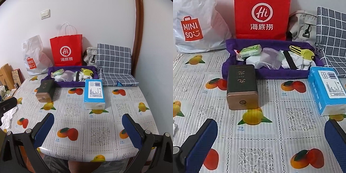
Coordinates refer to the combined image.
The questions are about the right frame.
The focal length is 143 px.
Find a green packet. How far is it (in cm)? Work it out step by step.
Pixel: (250, 50)
Edges: (239, 55), (261, 48)
Apparent size = sqrt((261 - 239)^2 + (55 - 48)^2) = 23 px
Real size: about 8.5 cm
Distance from the camera = focal length * real size / apparent size = 143 * 8.5 / 23 = 52.8 cm
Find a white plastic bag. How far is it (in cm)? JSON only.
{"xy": [194, 17], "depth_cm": 42.1}
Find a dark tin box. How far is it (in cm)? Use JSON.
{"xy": [242, 86], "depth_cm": 35.9}
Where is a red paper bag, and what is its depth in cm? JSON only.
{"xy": [262, 13], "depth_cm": 53.7}
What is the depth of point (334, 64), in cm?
54.8
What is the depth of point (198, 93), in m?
0.41
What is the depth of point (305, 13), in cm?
56.8
